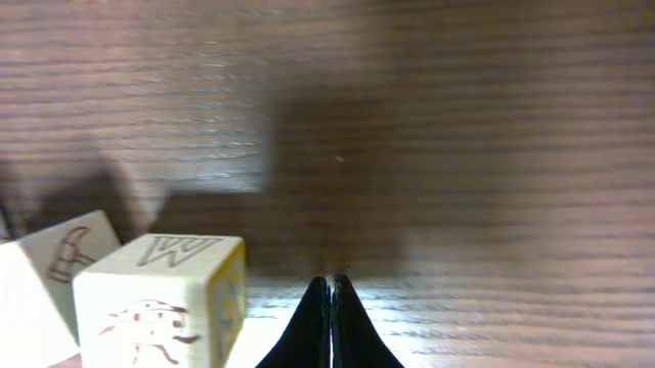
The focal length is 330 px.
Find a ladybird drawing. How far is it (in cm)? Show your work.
Pixel: (148, 325)
Endpoints: (102, 330), (182, 332)
Apparent size = √((182 - 102)² + (332 - 330)²) = 80 px
Physical size ≈ 1.9 cm
Depth = focal length · physical size / apparent size = 330 · 1.9 / 80 = 7.8 cm
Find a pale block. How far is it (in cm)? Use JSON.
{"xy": [160, 294], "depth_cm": 7.6}
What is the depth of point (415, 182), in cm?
9.7
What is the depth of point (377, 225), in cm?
10.0
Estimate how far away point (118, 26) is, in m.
0.093
